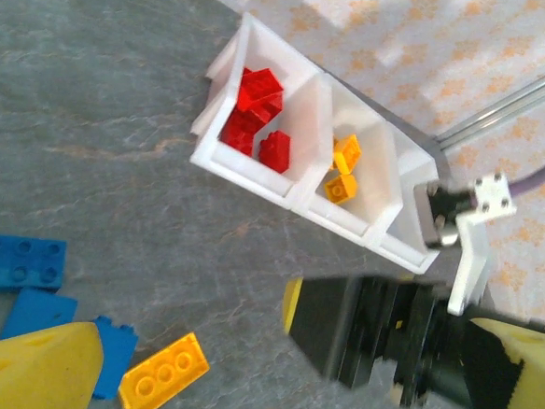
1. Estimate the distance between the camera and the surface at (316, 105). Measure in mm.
419
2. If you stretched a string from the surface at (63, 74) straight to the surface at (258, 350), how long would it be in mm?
299
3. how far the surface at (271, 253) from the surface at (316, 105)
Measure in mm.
175
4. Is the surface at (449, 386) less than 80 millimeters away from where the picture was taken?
no
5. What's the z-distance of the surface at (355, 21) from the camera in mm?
595
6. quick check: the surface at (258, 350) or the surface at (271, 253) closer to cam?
surface at (258, 350)
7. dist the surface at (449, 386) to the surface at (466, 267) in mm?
62
